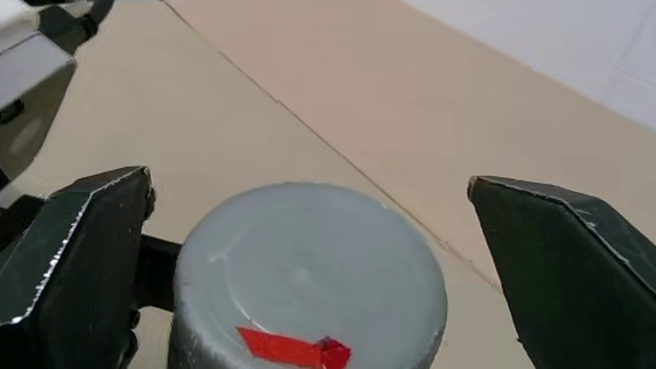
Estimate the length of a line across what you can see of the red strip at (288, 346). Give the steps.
Physical size ≈ 1.6 cm
Edge pixels: (241, 335), (347, 360)
Size in pixels = √((347 - 241)² + (360 - 335)²) = 109 px
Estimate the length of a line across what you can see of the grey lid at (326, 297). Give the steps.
Physical size ≈ 4.5 cm
Edge pixels: (178, 271), (445, 318)
Size in pixels = √((445 - 178)² + (318 - 271)²) = 271 px
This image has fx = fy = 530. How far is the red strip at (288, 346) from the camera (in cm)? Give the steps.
Depth = focal length · physical size / size in pixels = 530 · 1.6 / 109 = 7.8 cm
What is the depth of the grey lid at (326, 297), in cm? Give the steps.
Depth = focal length · physical size / size in pixels = 530 · 4.5 / 271 = 8.8 cm
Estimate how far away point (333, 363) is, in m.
0.074
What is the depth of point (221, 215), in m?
0.090
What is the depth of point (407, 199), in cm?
40.6
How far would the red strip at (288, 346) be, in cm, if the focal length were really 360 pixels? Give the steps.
Depth = focal length · physical size / size in pixels = 360 · 1.6 / 109 = 5.3 cm
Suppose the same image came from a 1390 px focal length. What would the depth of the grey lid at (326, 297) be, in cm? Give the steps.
Depth = focal length · physical size / size in pixels = 1390 · 4.5 / 271 = 23.1 cm
